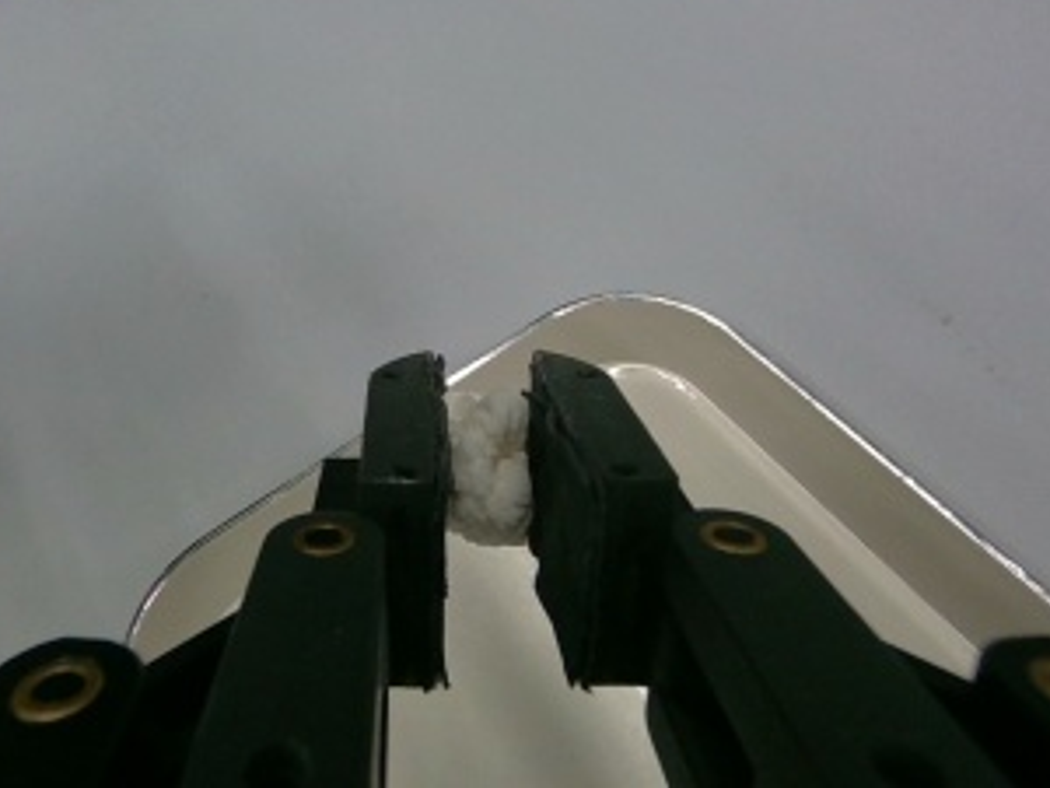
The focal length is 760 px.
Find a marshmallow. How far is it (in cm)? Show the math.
Pixel: (488, 516)
Opposite edges: (486, 392), (491, 543)
Apparent size = √((491 − 486)² + (543 − 392)²) = 151 px
True size ≈ 1.9 cm
Depth = focal length × true size / apparent size = 760 × 1.9 / 151 = 9.6 cm
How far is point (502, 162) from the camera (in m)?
0.23
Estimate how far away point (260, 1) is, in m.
0.31
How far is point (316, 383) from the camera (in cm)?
20.1
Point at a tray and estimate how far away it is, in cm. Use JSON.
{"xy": [771, 460], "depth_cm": 16.2}
